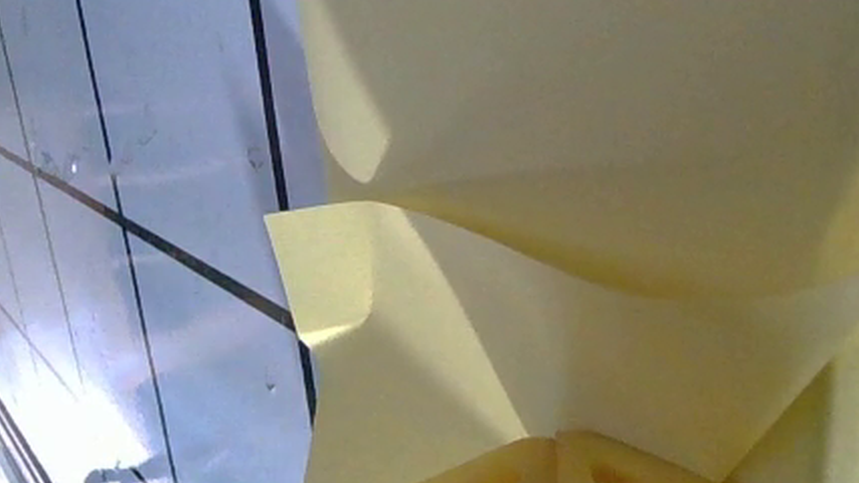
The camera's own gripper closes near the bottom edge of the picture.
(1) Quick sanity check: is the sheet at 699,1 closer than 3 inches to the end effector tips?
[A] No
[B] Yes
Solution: [B] Yes
